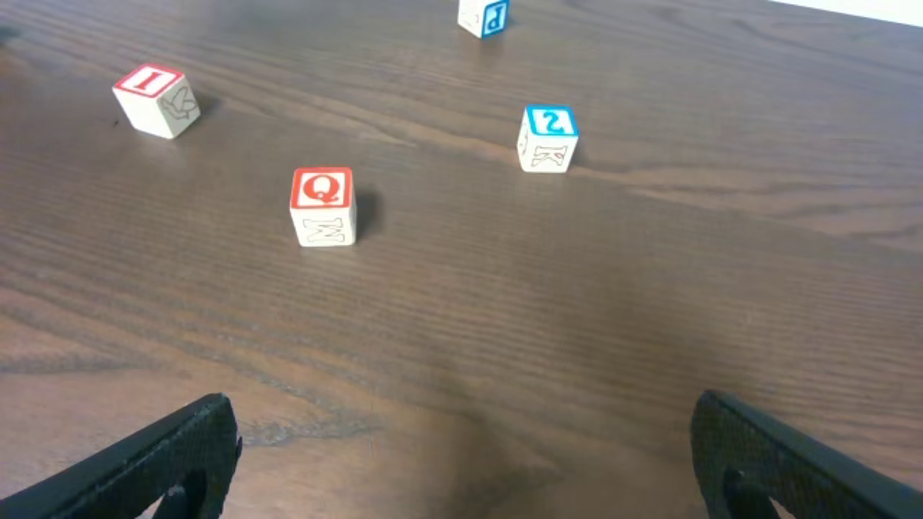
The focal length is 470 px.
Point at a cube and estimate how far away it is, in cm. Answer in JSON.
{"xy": [152, 91], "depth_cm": 27.7}
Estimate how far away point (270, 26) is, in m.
0.386
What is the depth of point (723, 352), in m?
0.238
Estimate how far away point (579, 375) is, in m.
0.224
